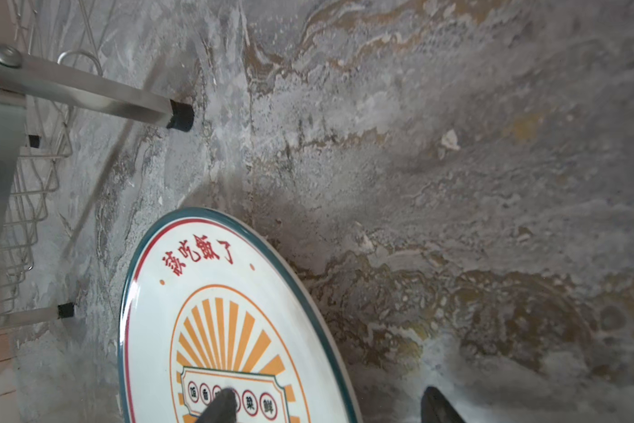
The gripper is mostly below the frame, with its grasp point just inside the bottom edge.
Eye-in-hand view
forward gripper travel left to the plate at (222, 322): 7.1 centimetres.
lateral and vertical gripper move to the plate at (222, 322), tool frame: Left by 6.3 centimetres, then down by 3.2 centimetres.
